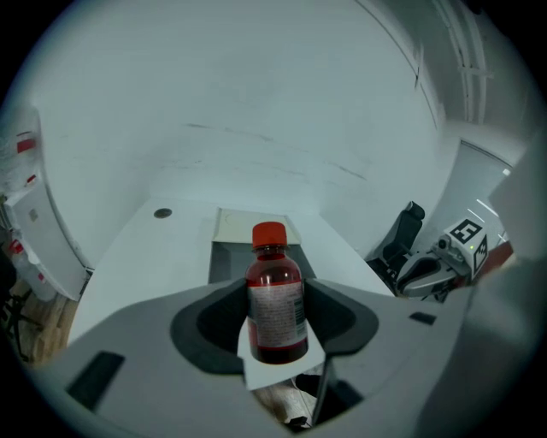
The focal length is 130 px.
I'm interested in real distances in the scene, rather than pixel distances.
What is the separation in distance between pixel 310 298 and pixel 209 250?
31.2cm

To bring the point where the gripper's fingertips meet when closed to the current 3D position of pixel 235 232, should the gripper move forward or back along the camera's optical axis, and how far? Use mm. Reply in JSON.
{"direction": "forward", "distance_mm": 197}

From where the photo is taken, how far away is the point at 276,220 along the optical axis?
40.5 cm

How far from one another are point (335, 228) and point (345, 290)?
0.94 m

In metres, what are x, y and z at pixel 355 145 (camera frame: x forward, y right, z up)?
(0.578, 0.436, 0.391)

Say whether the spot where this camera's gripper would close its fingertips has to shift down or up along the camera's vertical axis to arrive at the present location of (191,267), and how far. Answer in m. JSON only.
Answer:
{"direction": "down", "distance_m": 0.062}

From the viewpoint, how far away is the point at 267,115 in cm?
40.1

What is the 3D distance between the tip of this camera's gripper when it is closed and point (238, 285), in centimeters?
4.4

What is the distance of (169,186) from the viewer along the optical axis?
16.46 inches

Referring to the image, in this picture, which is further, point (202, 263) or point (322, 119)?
point (322, 119)

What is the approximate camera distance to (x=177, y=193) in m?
0.44

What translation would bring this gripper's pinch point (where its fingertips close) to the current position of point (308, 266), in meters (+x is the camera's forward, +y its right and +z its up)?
(0.209, 0.077, -0.073)

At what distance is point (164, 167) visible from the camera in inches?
14.78

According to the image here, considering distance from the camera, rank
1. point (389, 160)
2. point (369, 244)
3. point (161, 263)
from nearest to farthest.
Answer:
point (161, 263) → point (389, 160) → point (369, 244)

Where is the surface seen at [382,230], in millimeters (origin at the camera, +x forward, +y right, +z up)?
(1324, 1325, -156)

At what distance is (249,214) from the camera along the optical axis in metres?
0.39

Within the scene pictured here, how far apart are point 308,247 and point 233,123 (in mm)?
524

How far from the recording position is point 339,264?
420mm

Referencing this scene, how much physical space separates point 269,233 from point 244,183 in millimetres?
464

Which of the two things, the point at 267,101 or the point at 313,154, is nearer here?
the point at 267,101

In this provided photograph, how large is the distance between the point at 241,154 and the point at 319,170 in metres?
0.37

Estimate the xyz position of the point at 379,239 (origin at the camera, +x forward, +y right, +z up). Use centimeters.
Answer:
(143.1, 137.5, -28.1)

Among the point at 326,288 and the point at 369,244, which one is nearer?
the point at 326,288

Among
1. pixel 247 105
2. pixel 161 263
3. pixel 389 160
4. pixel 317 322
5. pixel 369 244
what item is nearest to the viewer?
pixel 317 322

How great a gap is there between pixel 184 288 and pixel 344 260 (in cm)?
51.7

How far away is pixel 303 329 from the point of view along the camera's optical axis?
8.1cm

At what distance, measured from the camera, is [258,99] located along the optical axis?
0.36m
